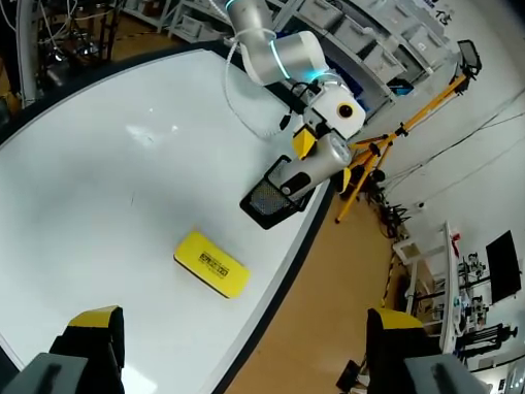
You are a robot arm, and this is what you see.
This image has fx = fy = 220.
The maximum extent of the eraser is roughly 11.3 cm.
The depth of the eraser is 29.8 cm.
The camera sees the black holder at a depth of 32.9 cm.
